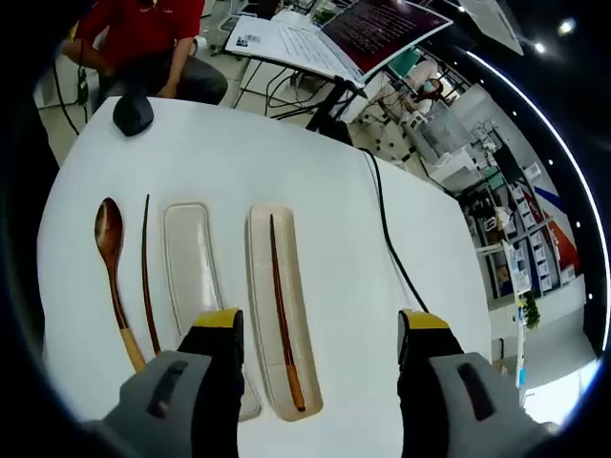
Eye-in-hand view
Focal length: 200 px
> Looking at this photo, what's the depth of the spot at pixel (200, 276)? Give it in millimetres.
173 millimetres
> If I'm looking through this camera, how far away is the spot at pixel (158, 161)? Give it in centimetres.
19.0 centimetres
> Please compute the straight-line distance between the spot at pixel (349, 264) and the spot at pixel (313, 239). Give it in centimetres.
6.4 centimetres
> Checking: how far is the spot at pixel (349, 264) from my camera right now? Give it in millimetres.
277 millimetres
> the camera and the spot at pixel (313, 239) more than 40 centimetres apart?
no
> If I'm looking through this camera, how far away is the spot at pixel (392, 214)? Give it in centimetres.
39.0 centimetres
